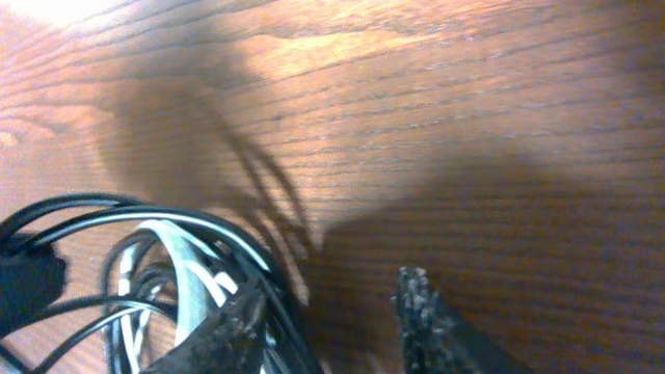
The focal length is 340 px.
> In terms of depth, which comes first from the camera: the spot at (259, 145) or the spot at (399, 272)?
spot at (399, 272)
> I want to know how far the spot at (37, 54) is from the camera. Give it in cm. Leave out the unit.
27.9
> What's the difference between how far the spot at (59, 170) is and how far the spot at (342, 139) is from the camera? Give it in cm. Leave out the unit.
11.8
> Does the spot at (105, 279) or the spot at (391, 134) sit farther from the camera?
spot at (105, 279)
> I'm wondering how far the spot at (259, 145) is from the spot at (399, 272). Give it in cm. Leave out the unit.
7.3
